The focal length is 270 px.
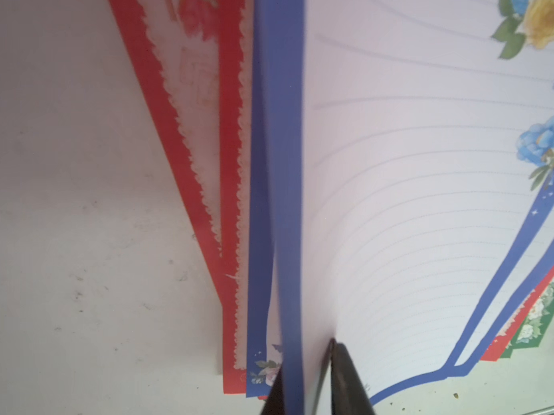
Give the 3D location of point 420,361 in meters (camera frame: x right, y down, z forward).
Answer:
(0.106, 0.106, 0.182)

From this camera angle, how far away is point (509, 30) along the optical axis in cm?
8.3

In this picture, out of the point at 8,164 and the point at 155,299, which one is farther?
the point at 155,299

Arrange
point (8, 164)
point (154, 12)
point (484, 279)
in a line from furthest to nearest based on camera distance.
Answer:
point (484, 279) > point (8, 164) > point (154, 12)

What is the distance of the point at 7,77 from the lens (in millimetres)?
101

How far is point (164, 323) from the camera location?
158 millimetres

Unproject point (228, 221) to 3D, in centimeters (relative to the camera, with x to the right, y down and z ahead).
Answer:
(-2.1, 0.6, 12.5)

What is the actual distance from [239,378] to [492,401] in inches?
9.26

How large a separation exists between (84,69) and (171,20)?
0.110 ft

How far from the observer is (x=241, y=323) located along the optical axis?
0.511 feet

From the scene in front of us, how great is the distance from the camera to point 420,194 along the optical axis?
0.111 metres

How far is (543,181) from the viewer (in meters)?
0.110

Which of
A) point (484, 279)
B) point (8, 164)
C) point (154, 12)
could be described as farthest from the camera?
point (484, 279)

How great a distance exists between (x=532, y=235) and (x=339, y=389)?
136 millimetres

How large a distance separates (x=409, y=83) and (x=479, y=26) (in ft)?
0.094

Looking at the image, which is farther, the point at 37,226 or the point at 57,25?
the point at 37,226

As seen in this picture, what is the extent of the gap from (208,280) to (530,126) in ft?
0.530

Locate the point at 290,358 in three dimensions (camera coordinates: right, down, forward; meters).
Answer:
(0.005, 0.044, 0.084)

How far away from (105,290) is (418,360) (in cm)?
20.1

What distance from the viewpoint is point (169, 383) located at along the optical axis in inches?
7.33

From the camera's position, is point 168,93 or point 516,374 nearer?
point 168,93

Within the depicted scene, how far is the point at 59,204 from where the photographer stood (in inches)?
4.84

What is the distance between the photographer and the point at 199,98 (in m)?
0.101
